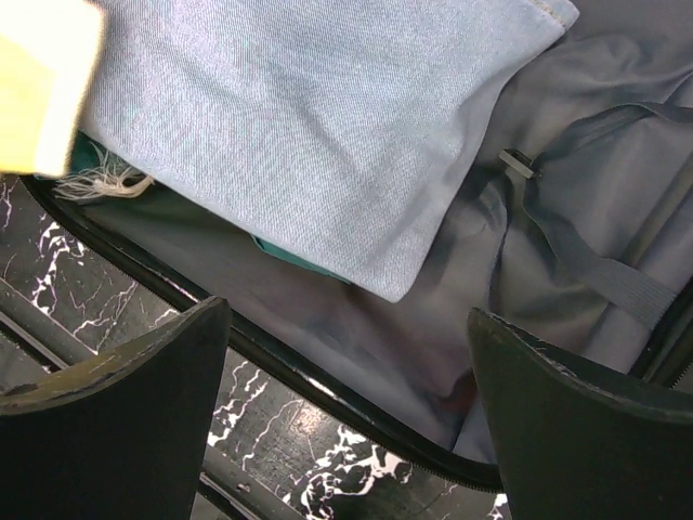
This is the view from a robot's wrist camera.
How far is it from the fingertips to the light blue denim garment at pixel (323, 124)?
A) 39 millimeters
B) 59 millimeters
C) 91 millimeters
D) 138 millimeters
-> D)
